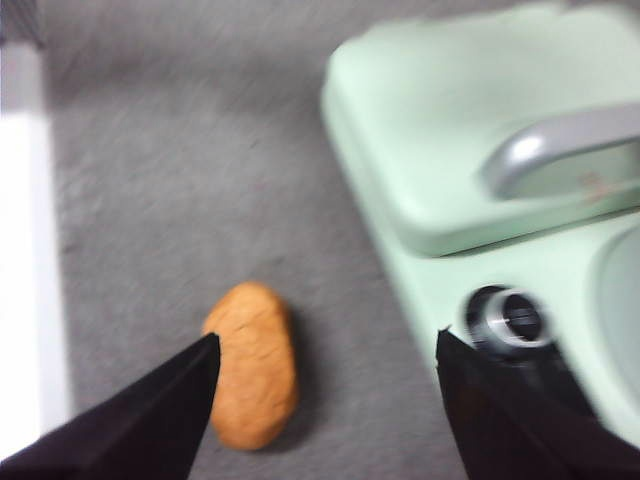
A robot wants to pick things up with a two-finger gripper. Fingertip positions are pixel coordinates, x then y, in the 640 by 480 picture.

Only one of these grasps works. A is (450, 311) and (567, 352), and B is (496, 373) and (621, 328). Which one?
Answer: A

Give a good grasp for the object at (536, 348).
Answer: [[458, 336], [548, 308]]

